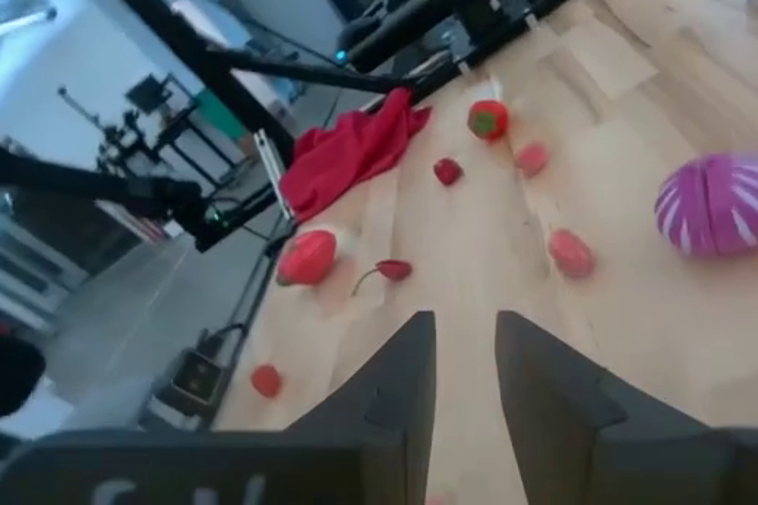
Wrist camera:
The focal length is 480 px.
The left-right offset of the purple ribbed ball with respect to the end effector is 12.2cm to the right.
As far as I can tell, the purple ribbed ball is 21.2cm from the camera.
